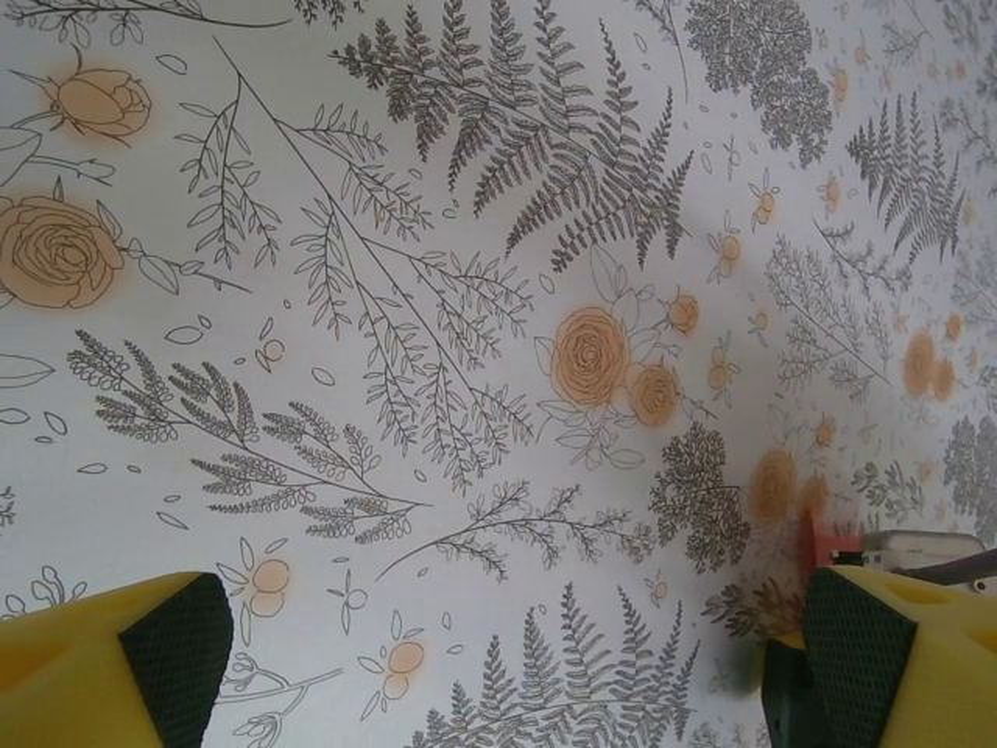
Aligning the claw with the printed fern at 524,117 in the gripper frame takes 0.5 centimeters right and 6.0 centimeters up.
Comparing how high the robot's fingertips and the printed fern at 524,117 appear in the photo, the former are lower.
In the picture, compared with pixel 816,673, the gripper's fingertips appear higher.
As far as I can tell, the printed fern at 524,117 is 21.8 centimeters from the camera.
